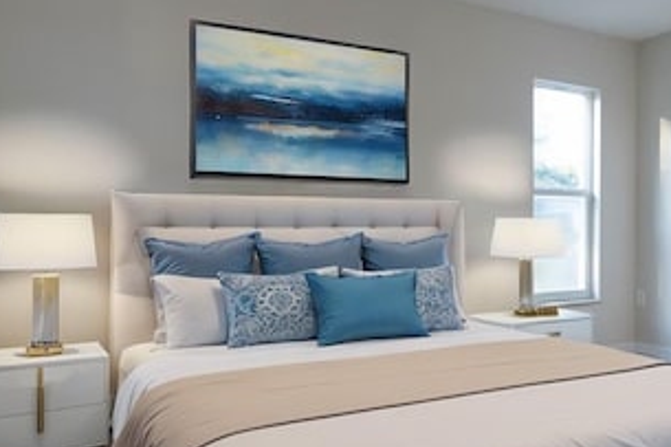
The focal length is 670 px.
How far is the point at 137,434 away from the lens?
222 centimetres

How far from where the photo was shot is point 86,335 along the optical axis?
3.59 meters

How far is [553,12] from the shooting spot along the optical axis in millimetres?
4488

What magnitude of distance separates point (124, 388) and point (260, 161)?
1443 millimetres

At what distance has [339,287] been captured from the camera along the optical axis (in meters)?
3.09

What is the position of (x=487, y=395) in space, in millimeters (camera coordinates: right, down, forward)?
(492, 553, 2085)

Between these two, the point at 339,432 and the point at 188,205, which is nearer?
the point at 339,432

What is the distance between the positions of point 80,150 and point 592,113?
3558 millimetres

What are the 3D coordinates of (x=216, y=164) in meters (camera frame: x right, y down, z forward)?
(-0.60, -0.31, 3.78)

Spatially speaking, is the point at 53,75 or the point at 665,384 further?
the point at 53,75

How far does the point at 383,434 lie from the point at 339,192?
240 cm

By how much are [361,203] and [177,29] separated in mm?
1321

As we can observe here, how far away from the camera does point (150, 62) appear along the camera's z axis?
12.1ft

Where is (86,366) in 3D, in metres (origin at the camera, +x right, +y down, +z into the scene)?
(-1.05, 0.63, 3.19)

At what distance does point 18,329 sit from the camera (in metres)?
3.49

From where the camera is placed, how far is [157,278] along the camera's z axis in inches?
127

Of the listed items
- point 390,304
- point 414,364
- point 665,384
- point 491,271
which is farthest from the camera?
point 491,271

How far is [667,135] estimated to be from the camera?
4790mm

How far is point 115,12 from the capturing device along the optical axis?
3.62 m

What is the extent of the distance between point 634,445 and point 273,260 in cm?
205

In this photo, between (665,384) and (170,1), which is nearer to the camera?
(665,384)

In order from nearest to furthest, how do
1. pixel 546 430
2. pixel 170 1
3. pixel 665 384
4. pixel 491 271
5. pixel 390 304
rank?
pixel 546 430
pixel 665 384
pixel 390 304
pixel 170 1
pixel 491 271

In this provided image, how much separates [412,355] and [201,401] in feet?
2.87
